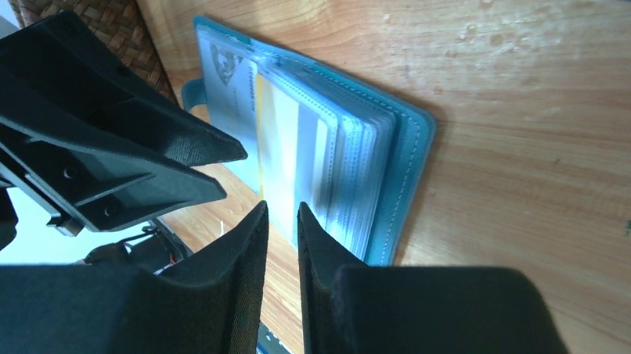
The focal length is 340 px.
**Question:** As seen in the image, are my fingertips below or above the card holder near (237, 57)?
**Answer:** Below

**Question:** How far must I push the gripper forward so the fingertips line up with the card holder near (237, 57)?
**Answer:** 6.8 cm

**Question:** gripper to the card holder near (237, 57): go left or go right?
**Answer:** Left

